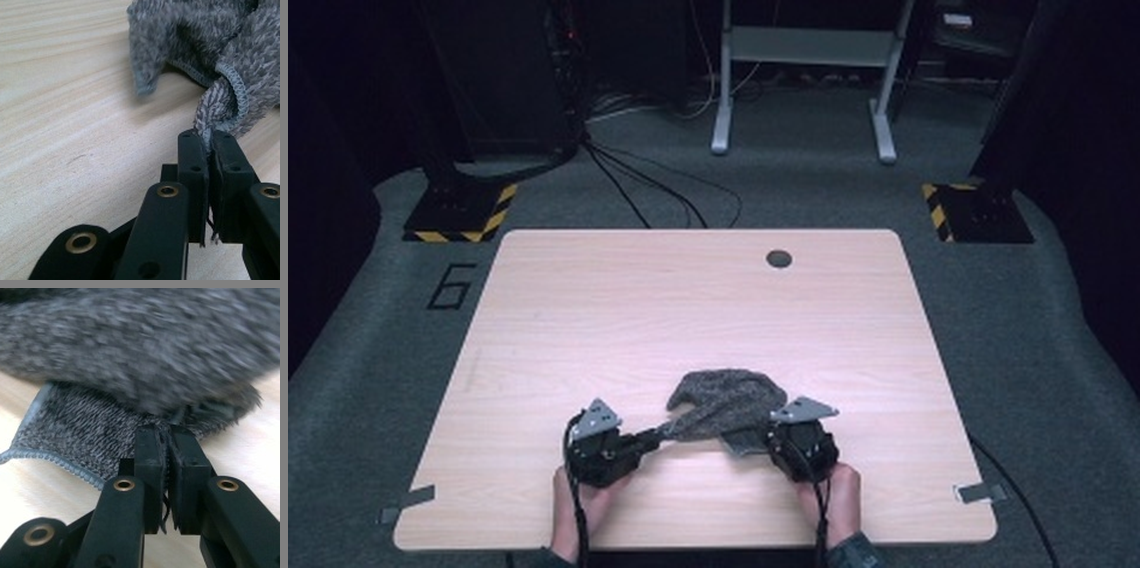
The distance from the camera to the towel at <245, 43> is 12.4cm.
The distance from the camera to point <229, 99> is 10.8cm.
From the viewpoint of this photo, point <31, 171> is 12.2cm away.
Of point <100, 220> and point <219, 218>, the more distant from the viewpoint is point <100, 220>.
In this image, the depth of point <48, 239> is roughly 10.6cm.
